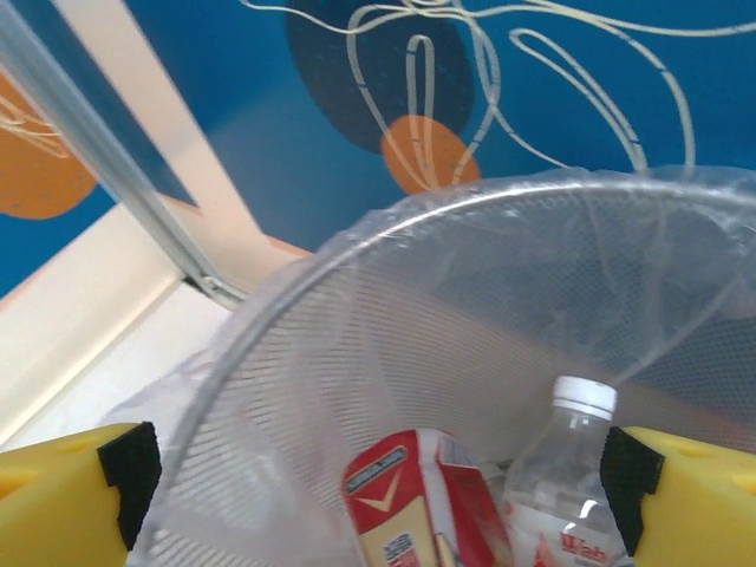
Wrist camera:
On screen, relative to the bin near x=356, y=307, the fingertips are lower.
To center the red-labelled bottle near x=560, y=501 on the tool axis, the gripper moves 4 in to the right and 5 in down.
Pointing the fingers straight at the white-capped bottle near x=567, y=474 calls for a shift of 4 in to the right and 5 in down.
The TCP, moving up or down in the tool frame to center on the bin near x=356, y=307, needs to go 1 in down.
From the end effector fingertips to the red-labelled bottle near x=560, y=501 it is 7 in.
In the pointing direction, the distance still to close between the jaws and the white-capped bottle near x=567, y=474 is 4 in.
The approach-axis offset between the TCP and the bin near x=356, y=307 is 4 in.
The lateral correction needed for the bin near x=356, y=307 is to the left.
